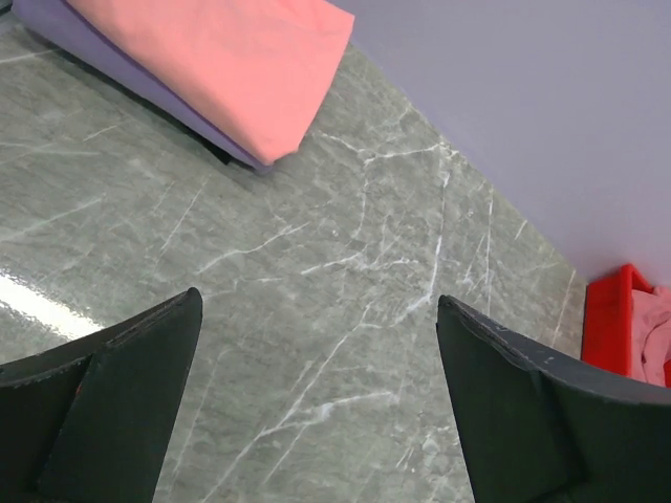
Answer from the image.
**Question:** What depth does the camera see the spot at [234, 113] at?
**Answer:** 337 mm, roughly.

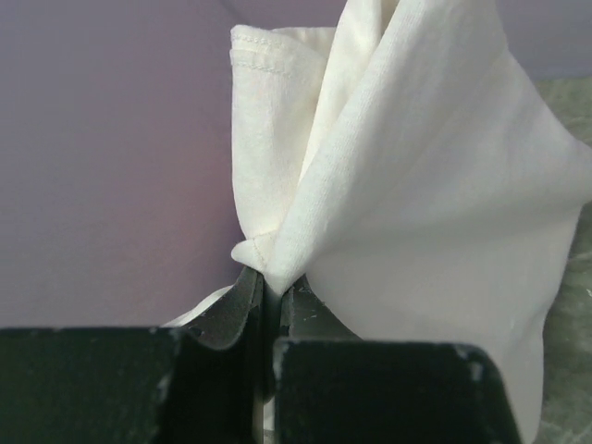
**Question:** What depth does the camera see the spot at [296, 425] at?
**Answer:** 29 mm, roughly.

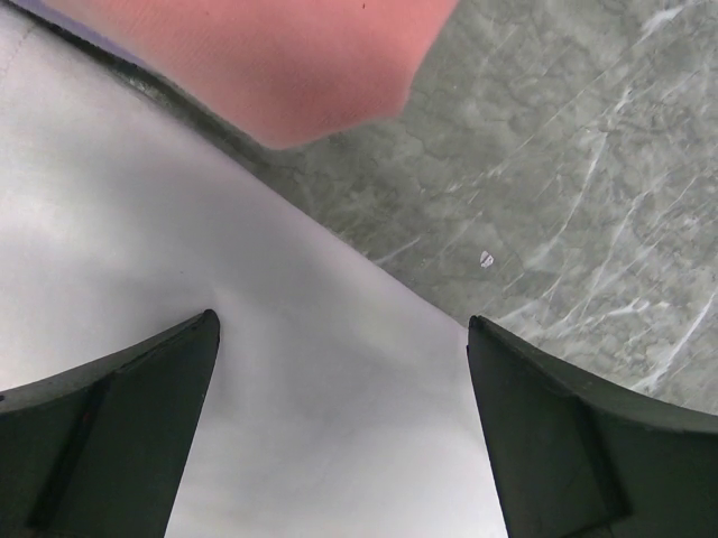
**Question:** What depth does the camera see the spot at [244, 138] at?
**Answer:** 139 mm, roughly.

